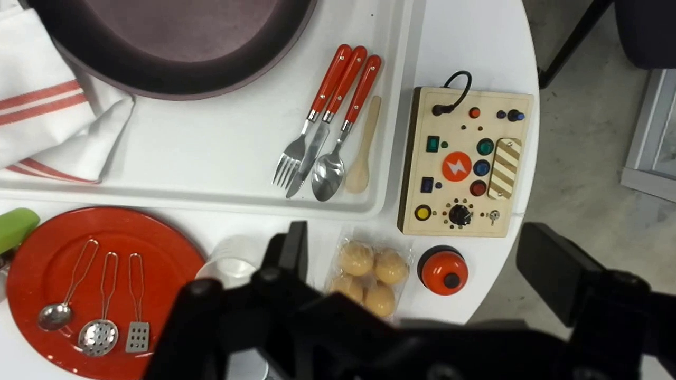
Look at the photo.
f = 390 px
Which is the more distant of point column 493, row 148 and point column 217, row 337?
point column 493, row 148

Which is the more distant of point column 524, row 99 and point column 609, row 163?
point column 609, row 163

How much distance separates the camera from point column 378, row 250? [mm]
504

Tell me the distance from the viewpoint to point column 381, row 179. [mm]
486

What's the 3D distance point column 217, row 337 to point column 378, row 250? [mm]
425

What depth does the camera see point column 340, row 30 at? [mm]
463

Distance, point column 609, row 163 to point column 524, row 99? [mm]
1155

